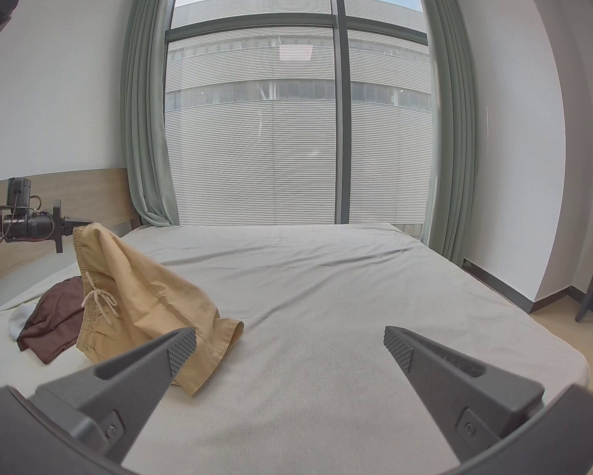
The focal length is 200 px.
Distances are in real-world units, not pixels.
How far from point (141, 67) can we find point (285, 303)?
6.061 ft

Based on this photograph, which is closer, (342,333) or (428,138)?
(342,333)

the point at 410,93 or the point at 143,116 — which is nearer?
the point at 143,116

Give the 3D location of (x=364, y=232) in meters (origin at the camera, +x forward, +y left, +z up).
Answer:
(1.304, -0.442, 0.031)

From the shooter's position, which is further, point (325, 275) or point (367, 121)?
point (367, 121)

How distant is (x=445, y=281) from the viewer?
0.676 meters

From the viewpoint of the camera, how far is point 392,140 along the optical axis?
53.54 inches

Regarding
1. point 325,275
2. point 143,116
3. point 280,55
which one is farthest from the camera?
point 280,55

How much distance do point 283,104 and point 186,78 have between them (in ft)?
2.729

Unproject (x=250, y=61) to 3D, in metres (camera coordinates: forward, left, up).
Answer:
(1.231, 0.343, 1.344)

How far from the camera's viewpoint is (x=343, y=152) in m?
1.369

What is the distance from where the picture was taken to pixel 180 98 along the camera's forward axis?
1.269 metres

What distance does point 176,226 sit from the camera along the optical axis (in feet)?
4.755

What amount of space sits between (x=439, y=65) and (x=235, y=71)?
1.584 metres

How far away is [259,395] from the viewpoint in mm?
324

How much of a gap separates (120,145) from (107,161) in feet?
0.653

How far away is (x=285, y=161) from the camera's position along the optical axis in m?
1.488

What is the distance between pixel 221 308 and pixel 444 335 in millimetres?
614

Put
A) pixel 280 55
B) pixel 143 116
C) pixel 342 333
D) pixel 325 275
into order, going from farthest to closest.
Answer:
pixel 280 55
pixel 143 116
pixel 325 275
pixel 342 333

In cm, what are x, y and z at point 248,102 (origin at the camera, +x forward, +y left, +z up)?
(133.5, 35.5, 101.0)

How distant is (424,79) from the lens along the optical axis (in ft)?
3.987

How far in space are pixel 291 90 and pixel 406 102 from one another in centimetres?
88.8

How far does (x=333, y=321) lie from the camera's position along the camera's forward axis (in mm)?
525
